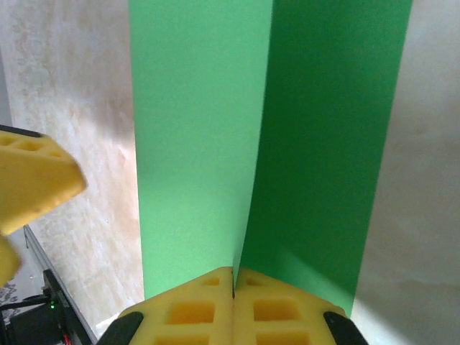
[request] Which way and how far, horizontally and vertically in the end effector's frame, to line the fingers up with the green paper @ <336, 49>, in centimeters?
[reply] 2.9 cm right / 7.0 cm up.
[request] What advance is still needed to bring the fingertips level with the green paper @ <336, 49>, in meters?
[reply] Approximately 0.017 m.
